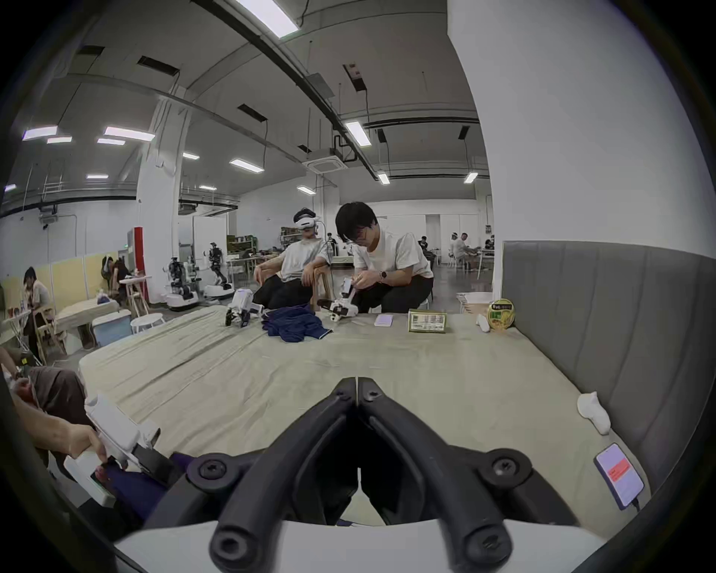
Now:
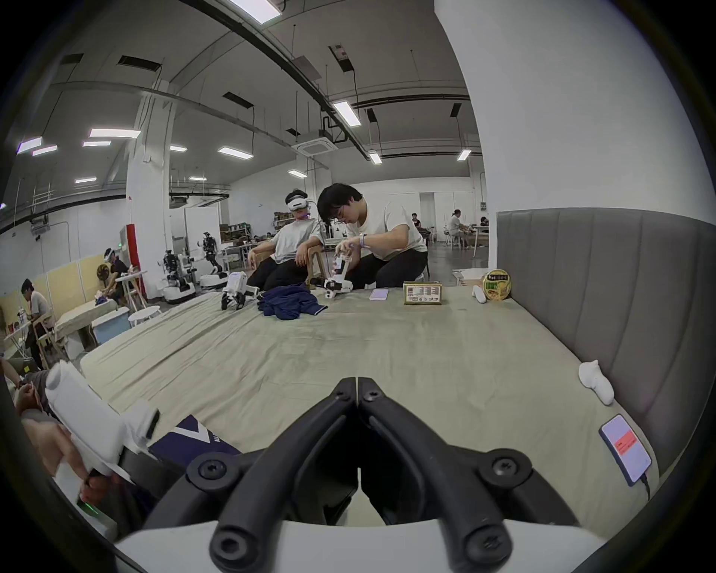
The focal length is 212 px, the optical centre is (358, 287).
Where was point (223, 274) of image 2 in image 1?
[227, 286]
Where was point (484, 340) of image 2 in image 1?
[486, 371]
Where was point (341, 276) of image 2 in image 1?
[348, 301]
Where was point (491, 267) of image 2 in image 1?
[495, 295]
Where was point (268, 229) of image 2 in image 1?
[274, 243]
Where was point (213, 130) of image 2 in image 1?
[226, 141]
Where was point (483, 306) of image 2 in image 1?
[486, 336]
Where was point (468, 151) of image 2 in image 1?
[475, 174]
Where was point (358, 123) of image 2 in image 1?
[368, 143]
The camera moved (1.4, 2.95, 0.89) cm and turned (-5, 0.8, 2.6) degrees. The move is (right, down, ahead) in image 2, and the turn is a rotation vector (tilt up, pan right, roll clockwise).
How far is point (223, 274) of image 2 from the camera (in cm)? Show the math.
In image 1: (227, 286)
Lens distortion: too large to triangulate
Depth: about 370.4 cm
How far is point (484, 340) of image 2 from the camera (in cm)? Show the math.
In image 1: (486, 371)
Lens distortion: too large to triangulate
Depth: about 51.6 cm
